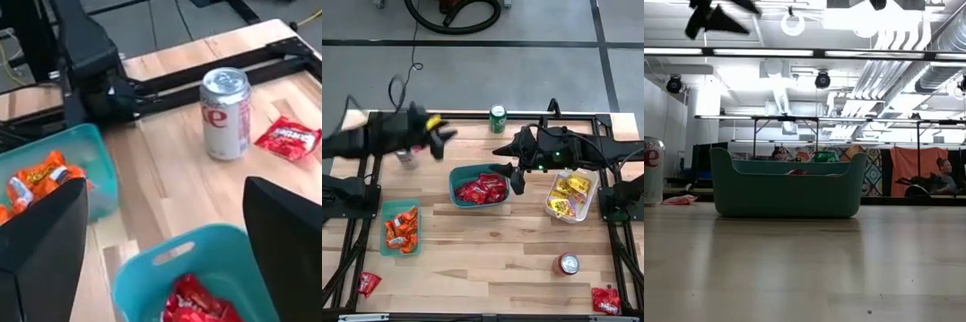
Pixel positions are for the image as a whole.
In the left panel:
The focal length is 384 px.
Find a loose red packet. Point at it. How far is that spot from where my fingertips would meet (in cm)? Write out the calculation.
Where the fingertips would meet: at (172, 192), depth ≈ 10.9 cm
Loose red packet: at (289, 137), depth ≈ 55.3 cm
Ahead = object depth - fingertip depth = 55.3 - 10.9 = 44.4 cm
Right of the fingertips ≈ 21.3 cm
Down from the fingertips ≈ -0.4 cm
Straight-line distance = sqrt(ahead^2 + right^2 + down^2) = sqrt(44.4^2 + 21.3^2 + (-0.4)^2) = 49.2 cm
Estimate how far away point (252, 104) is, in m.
0.627
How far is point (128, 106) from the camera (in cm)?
63.4
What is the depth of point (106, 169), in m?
0.534
